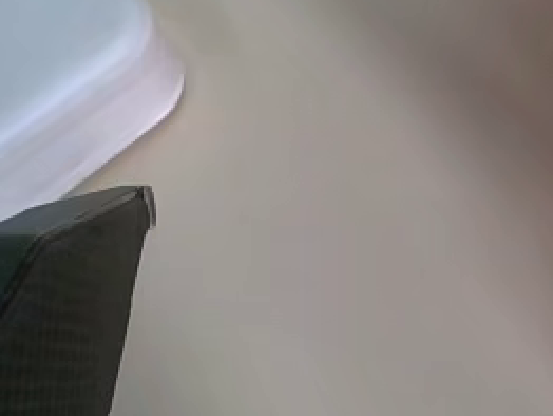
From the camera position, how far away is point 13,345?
0.069 m

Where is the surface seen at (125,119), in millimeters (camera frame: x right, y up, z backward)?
(-33, 20, -194)

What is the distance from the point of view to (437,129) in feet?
0.631

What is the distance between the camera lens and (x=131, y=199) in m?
0.101

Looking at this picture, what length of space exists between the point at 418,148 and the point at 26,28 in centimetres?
9.1

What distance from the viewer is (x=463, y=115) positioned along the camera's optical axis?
19.2 cm

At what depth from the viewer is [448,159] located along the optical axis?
0.618 ft

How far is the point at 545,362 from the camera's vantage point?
6.34 inches

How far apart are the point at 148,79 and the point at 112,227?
10.4 cm

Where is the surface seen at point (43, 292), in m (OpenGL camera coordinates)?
(-0.019, -0.007, -0.074)

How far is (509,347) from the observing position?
165 millimetres

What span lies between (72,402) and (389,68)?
0.468 feet

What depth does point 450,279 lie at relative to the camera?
175mm

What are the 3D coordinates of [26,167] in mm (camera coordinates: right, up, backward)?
(-53, 9, -186)

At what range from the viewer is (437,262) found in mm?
178
